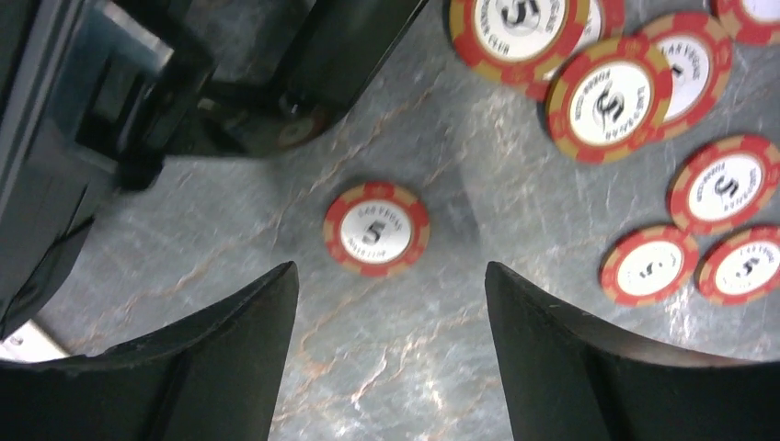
Looking down from my wrist, is the red-white chip near 740,268 off to my left?

No

what's the forward distance to the red-white chip near 740,268 from the fingertips along the gripper's axis

~0.9 centimetres

